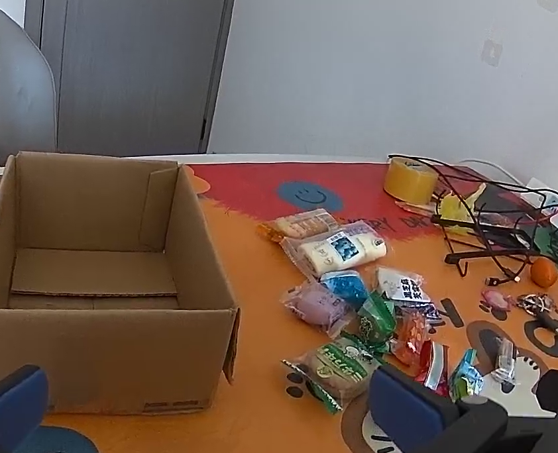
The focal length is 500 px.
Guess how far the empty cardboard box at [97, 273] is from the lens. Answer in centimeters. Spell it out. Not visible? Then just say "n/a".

forty-one centimetres

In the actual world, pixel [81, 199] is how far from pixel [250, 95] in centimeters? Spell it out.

one hundred sixty-one centimetres

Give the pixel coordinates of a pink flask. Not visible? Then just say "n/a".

n/a

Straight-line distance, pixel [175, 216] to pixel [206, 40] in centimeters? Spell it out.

one hundred eighty-one centimetres

